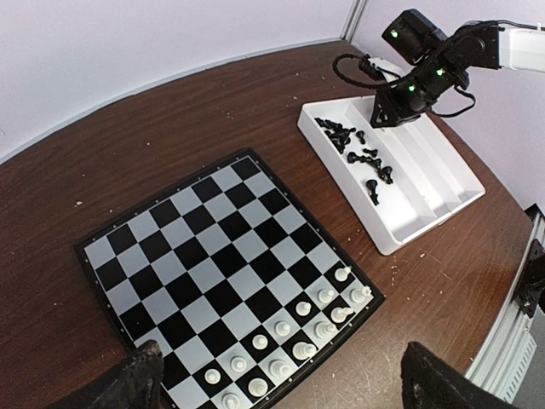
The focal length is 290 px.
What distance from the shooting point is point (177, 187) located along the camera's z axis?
14.08 inches

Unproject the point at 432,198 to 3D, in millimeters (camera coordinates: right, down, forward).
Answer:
(266, -26, 455)

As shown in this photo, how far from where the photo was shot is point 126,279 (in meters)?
0.287

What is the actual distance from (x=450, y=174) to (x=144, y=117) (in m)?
0.579

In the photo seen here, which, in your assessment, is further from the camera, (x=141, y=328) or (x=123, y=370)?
(x=141, y=328)

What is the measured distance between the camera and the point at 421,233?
36.9 cm

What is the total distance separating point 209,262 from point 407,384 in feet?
0.871

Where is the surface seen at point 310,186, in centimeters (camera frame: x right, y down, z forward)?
(4.4, -3.9, 41.7)

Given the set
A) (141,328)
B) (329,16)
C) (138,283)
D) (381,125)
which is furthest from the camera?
(329,16)

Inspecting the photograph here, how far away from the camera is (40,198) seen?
0.321m

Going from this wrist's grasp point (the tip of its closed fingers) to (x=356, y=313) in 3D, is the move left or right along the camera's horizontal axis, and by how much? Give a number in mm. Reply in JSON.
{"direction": "right", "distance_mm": 90}

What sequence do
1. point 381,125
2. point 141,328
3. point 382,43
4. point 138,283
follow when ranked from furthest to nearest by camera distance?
point 382,43 > point 381,125 > point 138,283 > point 141,328

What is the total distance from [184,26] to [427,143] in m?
0.527

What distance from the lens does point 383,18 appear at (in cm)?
62.7

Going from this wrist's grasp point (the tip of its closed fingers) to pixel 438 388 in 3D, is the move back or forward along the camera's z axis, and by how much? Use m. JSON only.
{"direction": "back", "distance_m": 0.028}

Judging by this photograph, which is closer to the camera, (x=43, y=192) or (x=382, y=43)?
(x=43, y=192)

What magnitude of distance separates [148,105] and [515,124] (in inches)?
30.40

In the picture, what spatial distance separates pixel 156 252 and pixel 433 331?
38.0 centimetres

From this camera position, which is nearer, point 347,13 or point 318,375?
point 318,375

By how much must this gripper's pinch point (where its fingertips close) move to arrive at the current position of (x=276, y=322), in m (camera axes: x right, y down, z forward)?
(-0.005, 0.067, 0.205)

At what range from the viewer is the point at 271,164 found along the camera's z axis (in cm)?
42.3

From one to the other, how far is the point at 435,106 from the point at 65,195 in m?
0.819

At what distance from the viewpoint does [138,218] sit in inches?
12.78

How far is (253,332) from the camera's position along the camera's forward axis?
11.34 inches

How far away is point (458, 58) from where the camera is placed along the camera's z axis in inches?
11.11

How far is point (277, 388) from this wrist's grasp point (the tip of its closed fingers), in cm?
21.5

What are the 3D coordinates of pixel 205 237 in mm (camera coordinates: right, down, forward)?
(-88, 29, 332)
